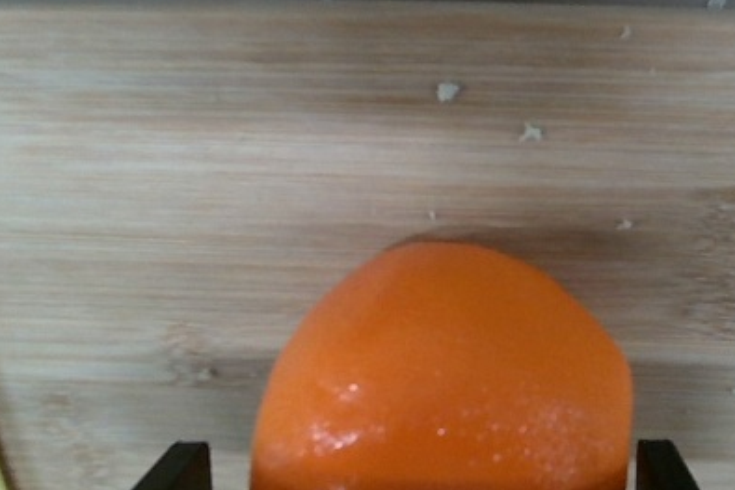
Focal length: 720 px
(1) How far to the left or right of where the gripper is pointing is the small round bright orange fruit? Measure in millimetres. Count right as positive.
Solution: 6
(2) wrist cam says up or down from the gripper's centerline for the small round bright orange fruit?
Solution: up
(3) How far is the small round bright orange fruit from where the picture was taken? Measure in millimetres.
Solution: 117
